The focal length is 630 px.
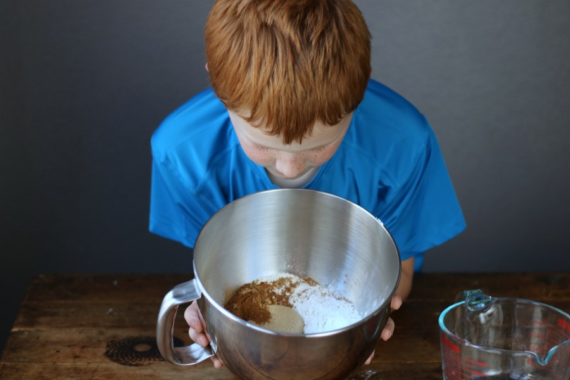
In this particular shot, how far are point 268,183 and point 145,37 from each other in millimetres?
495

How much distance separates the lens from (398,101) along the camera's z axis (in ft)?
3.03

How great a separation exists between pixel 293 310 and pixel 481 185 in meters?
0.86

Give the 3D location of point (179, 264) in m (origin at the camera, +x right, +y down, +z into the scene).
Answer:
(-0.25, 0.18, 1.52)

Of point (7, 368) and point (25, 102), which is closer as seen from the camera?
point (7, 368)

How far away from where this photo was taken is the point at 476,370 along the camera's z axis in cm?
68

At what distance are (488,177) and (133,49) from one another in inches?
32.9

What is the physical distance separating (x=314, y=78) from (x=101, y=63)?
2.37ft

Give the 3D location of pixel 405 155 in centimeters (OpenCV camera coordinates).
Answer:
(17, -5, 90)

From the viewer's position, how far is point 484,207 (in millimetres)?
1514

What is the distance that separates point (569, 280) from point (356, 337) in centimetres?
58

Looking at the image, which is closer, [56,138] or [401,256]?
[401,256]

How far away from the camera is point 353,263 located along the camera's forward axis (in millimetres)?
796

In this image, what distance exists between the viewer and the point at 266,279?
2.70 feet

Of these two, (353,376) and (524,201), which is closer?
(353,376)

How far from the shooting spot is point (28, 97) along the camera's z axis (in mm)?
1273

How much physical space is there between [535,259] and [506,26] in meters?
0.61

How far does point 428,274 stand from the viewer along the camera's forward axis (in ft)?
3.39

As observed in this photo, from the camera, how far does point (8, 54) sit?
1.22 metres

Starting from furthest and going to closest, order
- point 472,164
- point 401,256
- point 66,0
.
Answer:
point 472,164
point 66,0
point 401,256

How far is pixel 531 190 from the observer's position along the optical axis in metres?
1.49

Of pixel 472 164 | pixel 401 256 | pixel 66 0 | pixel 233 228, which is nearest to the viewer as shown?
pixel 233 228

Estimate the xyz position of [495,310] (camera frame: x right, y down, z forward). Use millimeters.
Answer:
(257, 147, 775)
